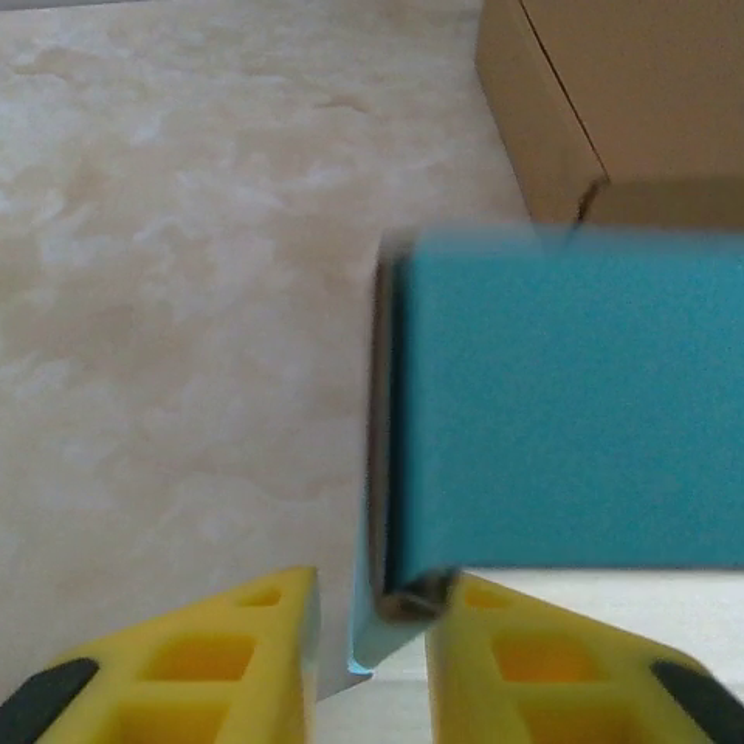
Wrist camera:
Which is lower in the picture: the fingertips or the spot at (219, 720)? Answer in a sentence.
In the picture, the spot at (219, 720) appears lower than the fingertips.

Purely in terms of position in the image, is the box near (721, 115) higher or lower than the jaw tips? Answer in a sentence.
In the image, the box near (721, 115) appears higher than the jaw tips.

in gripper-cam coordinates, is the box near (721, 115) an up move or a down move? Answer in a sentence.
In the camera picture, the jaws need to travel toward the box near (721, 115) by going up.

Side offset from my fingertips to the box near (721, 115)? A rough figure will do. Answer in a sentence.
I need to move sideways to line up with the box near (721, 115), and the move is 130 mm right.

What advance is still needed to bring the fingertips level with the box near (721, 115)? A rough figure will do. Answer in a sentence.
Measured along the approach axis, the fingertips are short of the box near (721, 115) by 177 mm.

